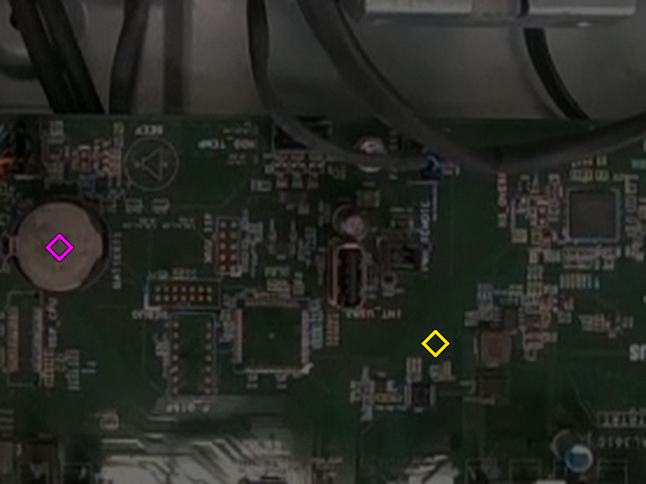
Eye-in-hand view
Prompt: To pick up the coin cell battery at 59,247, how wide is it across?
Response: 2.1 cm

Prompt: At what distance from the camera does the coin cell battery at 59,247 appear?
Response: 20.7 cm

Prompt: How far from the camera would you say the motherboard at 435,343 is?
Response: 21.2 cm

